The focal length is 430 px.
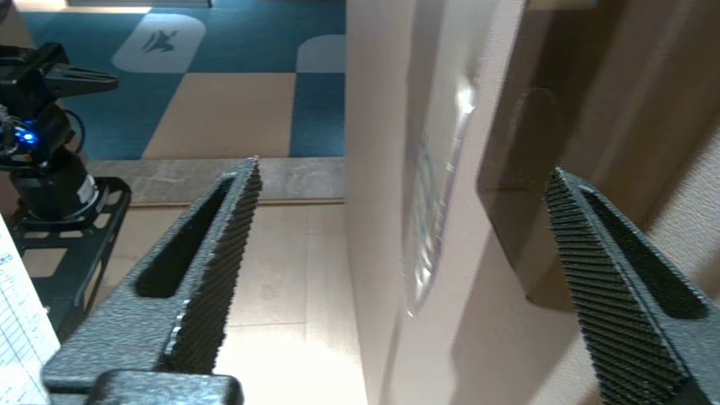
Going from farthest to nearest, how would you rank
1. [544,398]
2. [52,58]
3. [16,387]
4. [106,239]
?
[106,239] → [52,58] → [16,387] → [544,398]

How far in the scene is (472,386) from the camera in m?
0.269

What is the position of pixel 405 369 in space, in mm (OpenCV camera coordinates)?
(52, 191, 496)

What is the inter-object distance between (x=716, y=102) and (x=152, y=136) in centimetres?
180.7

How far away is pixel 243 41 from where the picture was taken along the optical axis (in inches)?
89.90

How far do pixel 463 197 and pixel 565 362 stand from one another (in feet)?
0.391

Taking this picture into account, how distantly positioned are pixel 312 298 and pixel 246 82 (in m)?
1.208

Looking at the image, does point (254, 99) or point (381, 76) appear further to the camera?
point (254, 99)

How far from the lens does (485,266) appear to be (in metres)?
0.238

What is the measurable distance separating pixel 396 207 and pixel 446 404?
0.696 ft

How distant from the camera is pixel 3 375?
0.410 m

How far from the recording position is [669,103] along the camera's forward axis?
101mm

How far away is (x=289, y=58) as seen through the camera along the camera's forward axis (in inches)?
84.82

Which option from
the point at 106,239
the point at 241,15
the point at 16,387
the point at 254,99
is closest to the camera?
the point at 16,387

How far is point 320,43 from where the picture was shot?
89.65 inches

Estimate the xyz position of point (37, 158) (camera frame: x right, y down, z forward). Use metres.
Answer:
(-0.404, -0.055, 0.545)

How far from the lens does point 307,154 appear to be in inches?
62.26

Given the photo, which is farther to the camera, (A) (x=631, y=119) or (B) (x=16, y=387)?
(B) (x=16, y=387)

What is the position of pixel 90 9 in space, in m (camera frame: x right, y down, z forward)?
(-1.611, -1.156, 2.586)

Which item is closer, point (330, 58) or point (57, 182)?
point (57, 182)

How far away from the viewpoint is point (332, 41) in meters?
2.293

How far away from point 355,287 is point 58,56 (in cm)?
74.2

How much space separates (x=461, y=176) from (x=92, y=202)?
1.893 feet
